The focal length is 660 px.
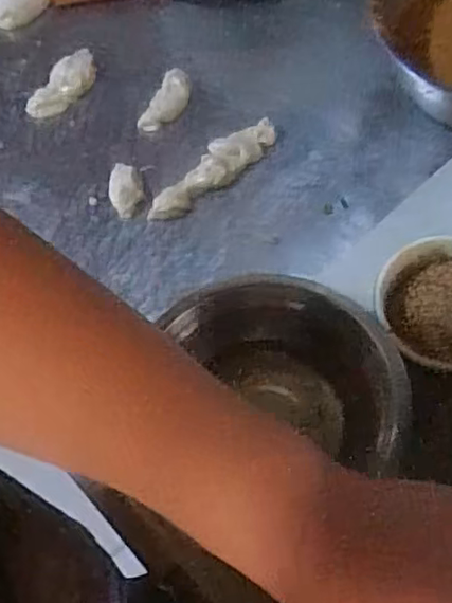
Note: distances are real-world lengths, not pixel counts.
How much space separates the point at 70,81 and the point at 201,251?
22.2 cm

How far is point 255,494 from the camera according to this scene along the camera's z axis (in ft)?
0.85

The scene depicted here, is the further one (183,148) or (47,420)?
(183,148)

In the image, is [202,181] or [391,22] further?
[391,22]

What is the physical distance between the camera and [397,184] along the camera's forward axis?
19.89 inches

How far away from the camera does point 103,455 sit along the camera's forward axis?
27.7cm

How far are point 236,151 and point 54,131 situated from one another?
6.89 inches

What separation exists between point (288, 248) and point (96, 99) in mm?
237

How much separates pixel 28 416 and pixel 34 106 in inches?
15.96

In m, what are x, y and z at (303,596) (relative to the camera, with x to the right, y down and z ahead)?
(0.028, 0.107, 0.239)

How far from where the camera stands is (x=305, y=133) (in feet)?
1.82

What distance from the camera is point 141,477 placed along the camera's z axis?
0.27 meters

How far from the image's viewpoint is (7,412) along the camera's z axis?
0.28m

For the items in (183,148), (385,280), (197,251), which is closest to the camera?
(385,280)

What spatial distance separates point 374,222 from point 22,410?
305 mm

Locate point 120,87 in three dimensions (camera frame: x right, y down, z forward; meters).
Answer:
(-0.095, -0.193, 0.603)

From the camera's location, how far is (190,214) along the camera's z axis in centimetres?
52.2

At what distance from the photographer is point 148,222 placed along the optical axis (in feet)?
1.74

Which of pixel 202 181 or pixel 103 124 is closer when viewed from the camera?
pixel 202 181

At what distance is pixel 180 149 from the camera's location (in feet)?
1.85

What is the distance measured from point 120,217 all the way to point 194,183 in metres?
0.07

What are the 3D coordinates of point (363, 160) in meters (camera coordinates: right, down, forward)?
(0.112, -0.115, 0.530)

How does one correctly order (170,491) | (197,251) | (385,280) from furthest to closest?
(197,251) > (385,280) > (170,491)
